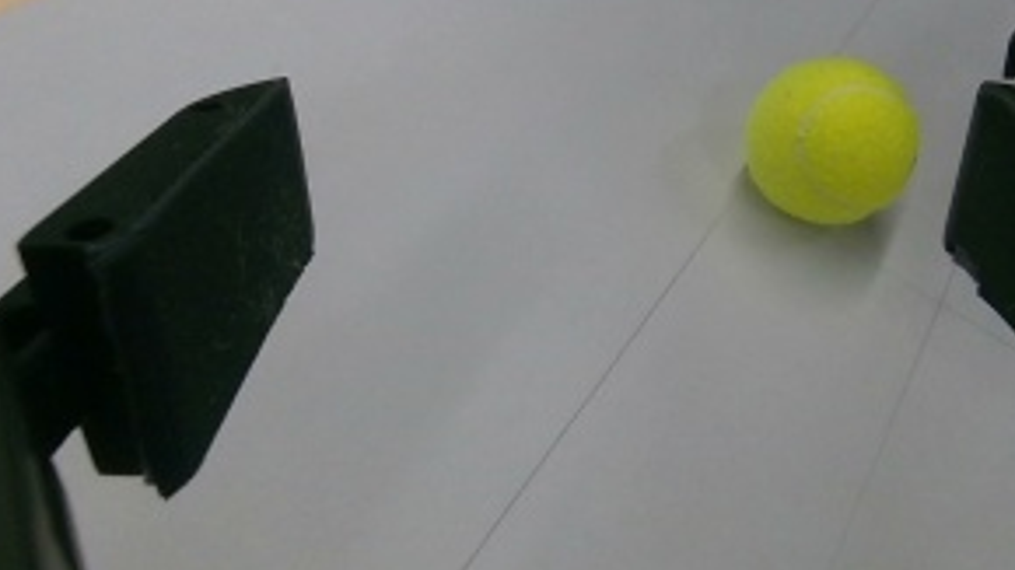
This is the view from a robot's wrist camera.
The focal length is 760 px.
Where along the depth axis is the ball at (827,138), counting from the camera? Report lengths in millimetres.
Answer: The depth is 278 millimetres.
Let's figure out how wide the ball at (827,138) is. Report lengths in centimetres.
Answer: roughly 6.3 centimetres
